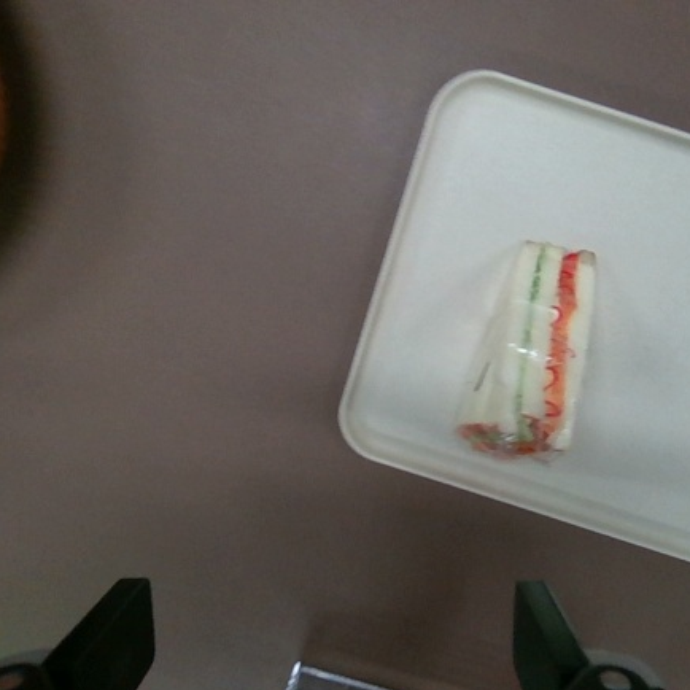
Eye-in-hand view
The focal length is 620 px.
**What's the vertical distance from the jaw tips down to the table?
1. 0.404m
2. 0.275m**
2

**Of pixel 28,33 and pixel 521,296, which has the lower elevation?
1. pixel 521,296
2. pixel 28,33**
2

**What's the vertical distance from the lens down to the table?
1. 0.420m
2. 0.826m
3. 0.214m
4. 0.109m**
1

